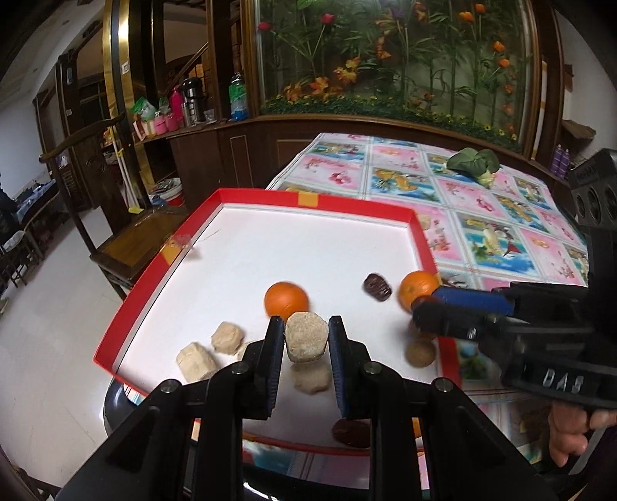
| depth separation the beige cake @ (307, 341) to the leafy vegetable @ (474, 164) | 30.3 cm |
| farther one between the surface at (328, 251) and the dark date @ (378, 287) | The surface at (328, 251) |
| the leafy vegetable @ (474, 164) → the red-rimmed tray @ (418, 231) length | 36.5 cm |
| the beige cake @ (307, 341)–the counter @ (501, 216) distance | 43.3 cm |
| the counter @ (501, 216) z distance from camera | 32.2 cm |
